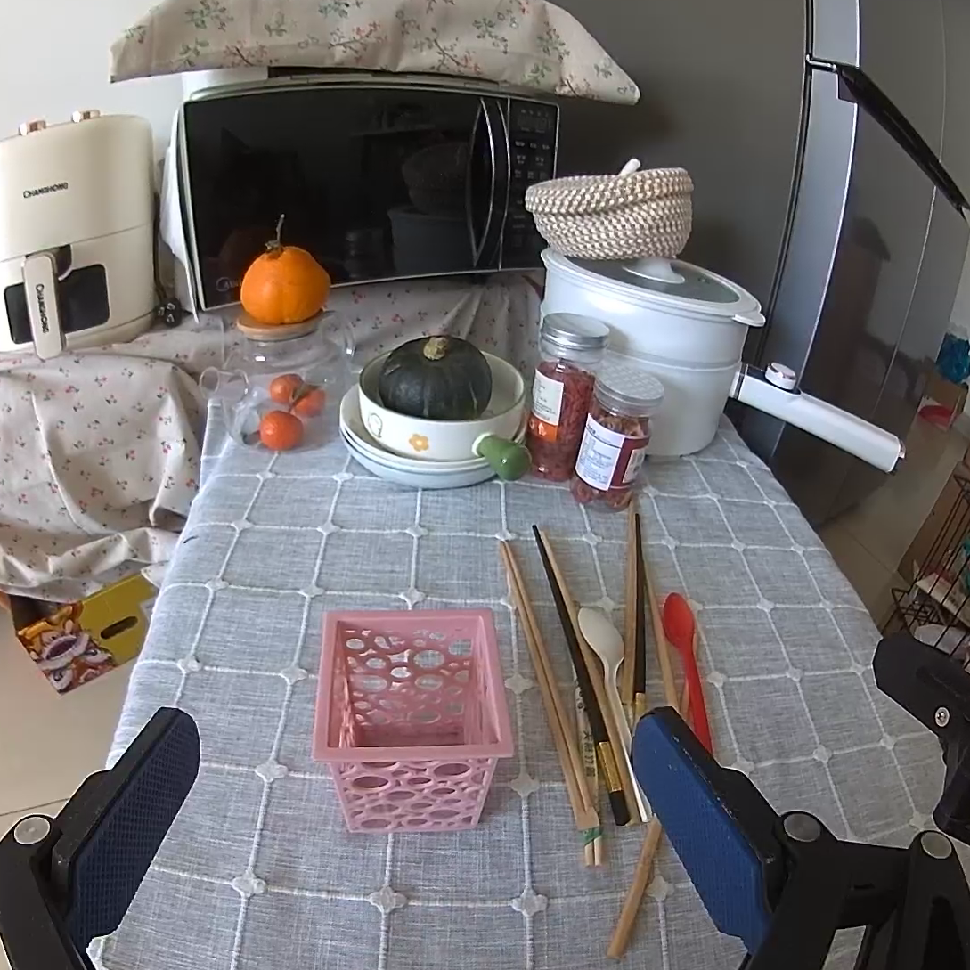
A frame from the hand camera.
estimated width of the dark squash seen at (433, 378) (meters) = 0.097
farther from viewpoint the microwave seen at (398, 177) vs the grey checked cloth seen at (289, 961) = microwave
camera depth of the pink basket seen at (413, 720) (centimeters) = 30.2
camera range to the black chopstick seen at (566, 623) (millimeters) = 366
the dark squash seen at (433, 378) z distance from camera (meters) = 0.438
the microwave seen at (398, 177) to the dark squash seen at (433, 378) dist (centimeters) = 29.7
